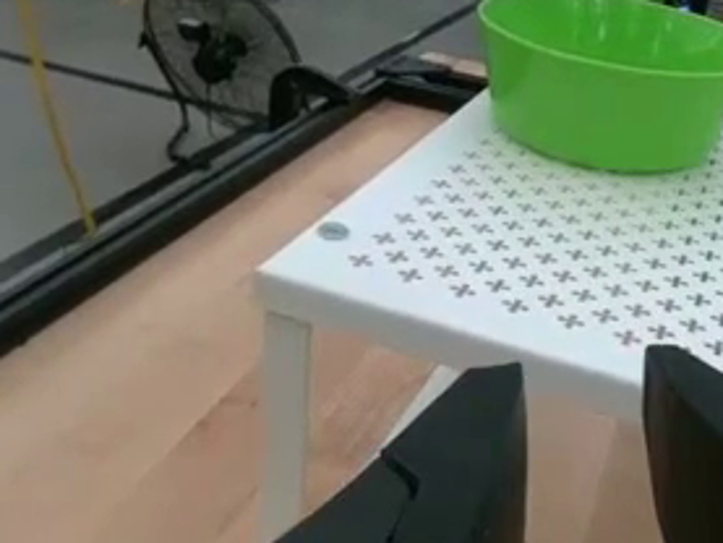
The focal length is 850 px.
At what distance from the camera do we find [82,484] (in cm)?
39.6

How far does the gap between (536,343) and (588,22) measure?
0.218 m

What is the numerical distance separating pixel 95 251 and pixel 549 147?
324 mm

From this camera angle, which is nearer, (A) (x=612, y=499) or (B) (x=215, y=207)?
(A) (x=612, y=499)

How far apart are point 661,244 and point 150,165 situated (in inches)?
89.96

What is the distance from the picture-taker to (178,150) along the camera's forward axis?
251.5cm

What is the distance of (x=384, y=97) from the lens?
2.714 ft

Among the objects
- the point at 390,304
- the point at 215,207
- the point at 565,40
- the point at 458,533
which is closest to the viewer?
the point at 458,533

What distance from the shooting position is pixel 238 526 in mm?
379

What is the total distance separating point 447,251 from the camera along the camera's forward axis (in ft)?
0.796

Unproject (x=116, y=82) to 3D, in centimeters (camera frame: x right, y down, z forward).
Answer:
(-80.2, -63.6, 294.7)

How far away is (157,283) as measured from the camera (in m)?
0.539

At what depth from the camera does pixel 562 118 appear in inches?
11.92

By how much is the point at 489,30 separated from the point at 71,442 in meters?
0.268

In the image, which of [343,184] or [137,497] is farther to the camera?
[343,184]

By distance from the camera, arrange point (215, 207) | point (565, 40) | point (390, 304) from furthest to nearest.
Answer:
point (215, 207) → point (565, 40) → point (390, 304)

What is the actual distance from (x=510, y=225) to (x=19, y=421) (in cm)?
28.0

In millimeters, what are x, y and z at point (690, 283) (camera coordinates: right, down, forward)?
(96, 4, 236)

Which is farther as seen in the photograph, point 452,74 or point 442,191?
point 452,74

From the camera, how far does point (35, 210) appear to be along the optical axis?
87.07 inches

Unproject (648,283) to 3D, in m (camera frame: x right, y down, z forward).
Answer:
(0.083, 0.004, 0.236)

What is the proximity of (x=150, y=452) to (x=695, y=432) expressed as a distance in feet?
1.196

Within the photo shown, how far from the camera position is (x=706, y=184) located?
301 mm
